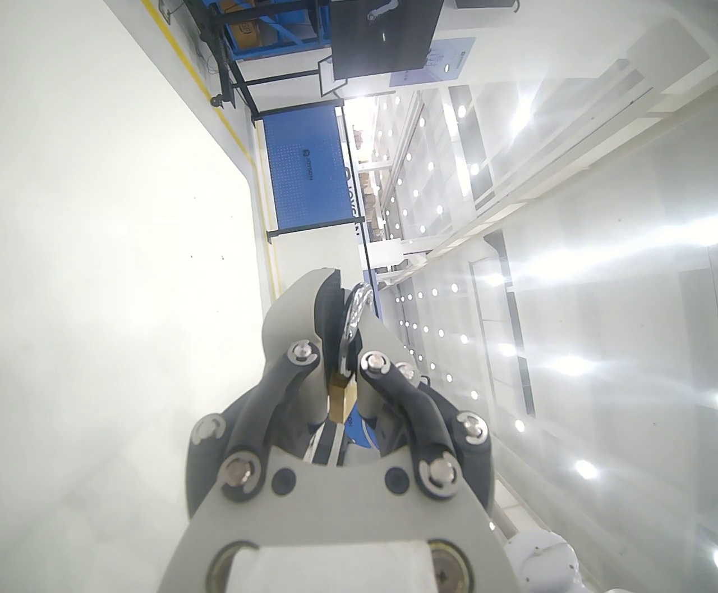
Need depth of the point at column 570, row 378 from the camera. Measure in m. 3.20 m
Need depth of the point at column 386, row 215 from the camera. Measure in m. 6.79 m
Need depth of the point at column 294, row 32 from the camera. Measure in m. 2.23 m
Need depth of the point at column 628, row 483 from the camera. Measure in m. 2.55 m
